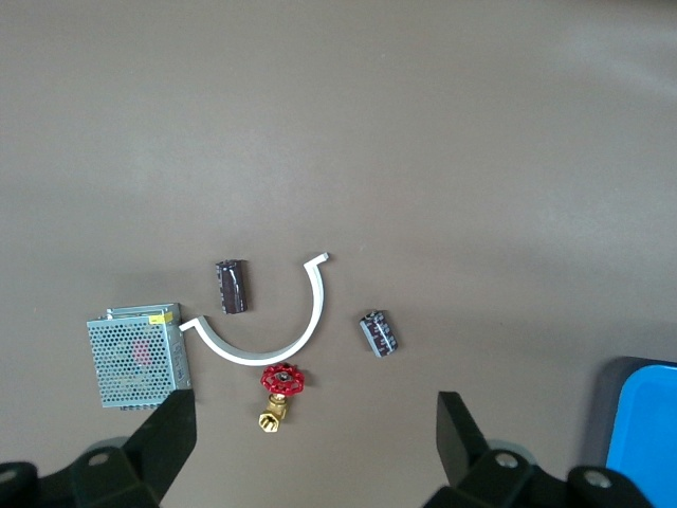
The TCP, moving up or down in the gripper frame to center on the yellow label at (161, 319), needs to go 3.6 cm down.
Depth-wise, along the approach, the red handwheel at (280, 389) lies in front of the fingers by 29.4 cm.
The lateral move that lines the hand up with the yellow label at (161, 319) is 20.1 cm left.
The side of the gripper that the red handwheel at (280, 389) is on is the left.
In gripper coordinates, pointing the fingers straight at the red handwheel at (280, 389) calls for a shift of 6.0 cm left and 11.4 cm down.
